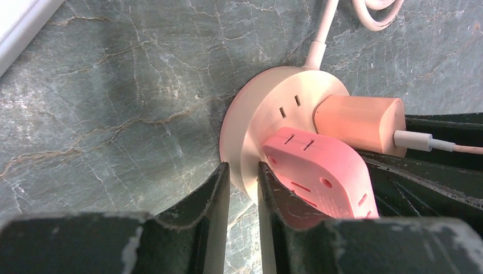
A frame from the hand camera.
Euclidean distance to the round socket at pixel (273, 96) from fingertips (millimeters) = 46
